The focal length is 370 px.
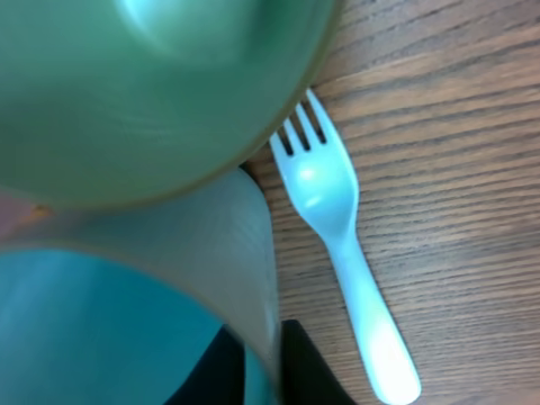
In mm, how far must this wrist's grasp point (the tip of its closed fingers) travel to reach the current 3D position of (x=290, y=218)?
58

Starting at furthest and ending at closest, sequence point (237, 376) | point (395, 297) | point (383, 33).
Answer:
point (395, 297) → point (383, 33) → point (237, 376)

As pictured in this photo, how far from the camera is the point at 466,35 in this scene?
0.113 meters

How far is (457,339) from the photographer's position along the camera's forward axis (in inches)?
6.46

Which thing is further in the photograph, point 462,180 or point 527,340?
point 527,340

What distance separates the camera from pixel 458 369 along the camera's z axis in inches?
6.77

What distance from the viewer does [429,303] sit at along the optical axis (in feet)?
0.516

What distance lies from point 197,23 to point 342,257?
96 millimetres

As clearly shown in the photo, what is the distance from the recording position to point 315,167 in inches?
5.08

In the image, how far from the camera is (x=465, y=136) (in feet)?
0.413

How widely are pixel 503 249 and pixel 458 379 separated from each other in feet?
0.243

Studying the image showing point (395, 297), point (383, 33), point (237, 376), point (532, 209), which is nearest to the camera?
point (237, 376)

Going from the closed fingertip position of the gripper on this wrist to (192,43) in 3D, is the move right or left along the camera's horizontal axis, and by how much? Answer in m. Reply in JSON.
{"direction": "left", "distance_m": 0.023}

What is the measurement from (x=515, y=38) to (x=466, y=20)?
1.6cm

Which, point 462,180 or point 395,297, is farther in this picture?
point 395,297

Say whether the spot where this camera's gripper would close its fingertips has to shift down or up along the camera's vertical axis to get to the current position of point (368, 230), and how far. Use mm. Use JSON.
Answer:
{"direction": "up", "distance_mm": 23}

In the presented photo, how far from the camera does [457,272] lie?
15.0 cm

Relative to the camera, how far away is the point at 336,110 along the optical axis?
12.6cm

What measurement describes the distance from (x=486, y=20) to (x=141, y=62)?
0.350ft

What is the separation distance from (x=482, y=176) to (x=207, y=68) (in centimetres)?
10.3

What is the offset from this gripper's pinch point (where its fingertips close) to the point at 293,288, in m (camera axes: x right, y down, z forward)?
(0.012, 0.004, 0.065)

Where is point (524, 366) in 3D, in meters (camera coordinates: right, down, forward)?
(0.117, 0.075, 0.167)

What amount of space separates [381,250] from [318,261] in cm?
2.6

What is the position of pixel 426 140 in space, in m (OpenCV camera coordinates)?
(0.054, -0.022, 0.127)

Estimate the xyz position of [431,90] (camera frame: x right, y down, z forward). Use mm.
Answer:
(53, -37, 120)

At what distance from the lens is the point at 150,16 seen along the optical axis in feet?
0.379

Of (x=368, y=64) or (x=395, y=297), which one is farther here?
(x=395, y=297)
